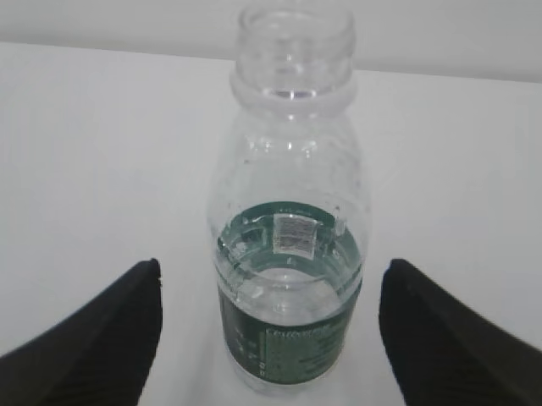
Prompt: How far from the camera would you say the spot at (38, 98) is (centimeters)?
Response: 37.8 cm

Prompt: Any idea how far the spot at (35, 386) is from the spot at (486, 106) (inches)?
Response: 15.7 in

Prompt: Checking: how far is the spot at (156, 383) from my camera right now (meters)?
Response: 0.209 m

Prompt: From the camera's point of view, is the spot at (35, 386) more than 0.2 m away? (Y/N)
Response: N

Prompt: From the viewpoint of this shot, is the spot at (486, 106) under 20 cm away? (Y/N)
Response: N

